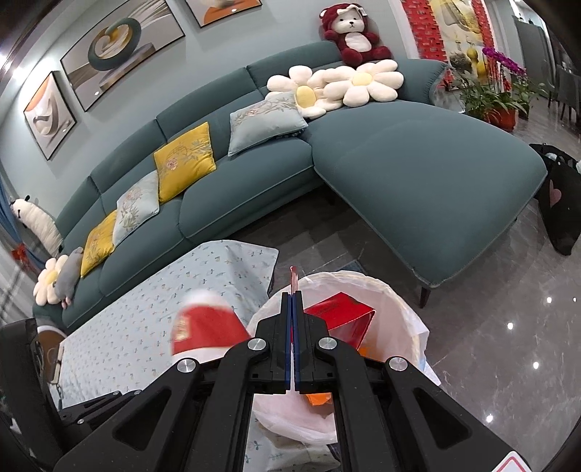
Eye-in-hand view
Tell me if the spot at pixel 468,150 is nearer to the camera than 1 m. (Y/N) Y.
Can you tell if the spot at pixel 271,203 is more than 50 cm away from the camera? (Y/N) Y.
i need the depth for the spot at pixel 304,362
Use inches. 2.9 in.
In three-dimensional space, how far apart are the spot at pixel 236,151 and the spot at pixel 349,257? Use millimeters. 758 mm.
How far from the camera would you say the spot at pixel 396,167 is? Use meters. 0.565 m.
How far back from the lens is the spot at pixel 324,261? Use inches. 38.3 in.
